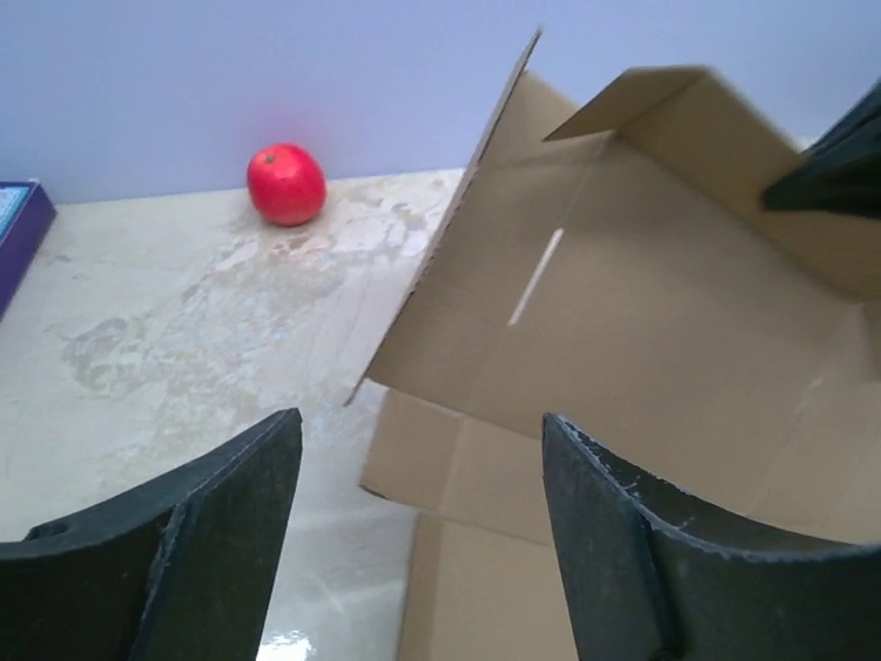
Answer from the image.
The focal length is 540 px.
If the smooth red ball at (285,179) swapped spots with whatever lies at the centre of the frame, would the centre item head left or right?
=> Left.
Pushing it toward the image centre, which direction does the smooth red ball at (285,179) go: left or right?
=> Right.
